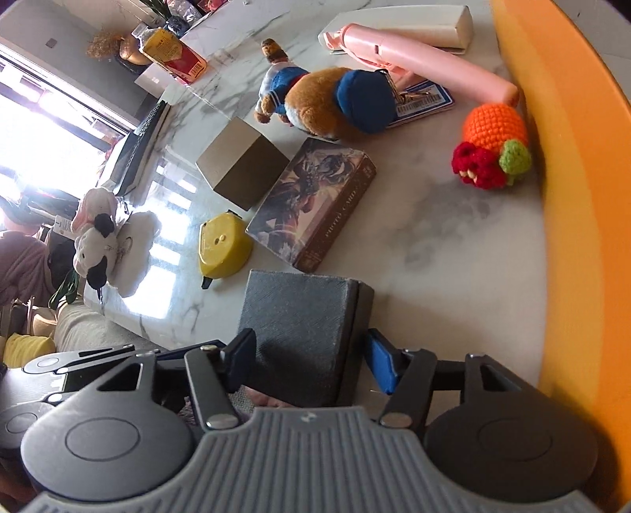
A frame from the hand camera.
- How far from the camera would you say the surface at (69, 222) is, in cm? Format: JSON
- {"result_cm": 42.2}
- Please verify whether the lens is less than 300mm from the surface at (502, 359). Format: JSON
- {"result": true}
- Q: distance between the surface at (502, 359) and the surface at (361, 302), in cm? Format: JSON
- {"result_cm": 7.9}
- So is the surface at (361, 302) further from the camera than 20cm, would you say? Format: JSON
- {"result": false}
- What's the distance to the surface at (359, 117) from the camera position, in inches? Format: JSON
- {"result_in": 6.4}
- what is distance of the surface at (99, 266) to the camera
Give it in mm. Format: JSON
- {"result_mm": 357}
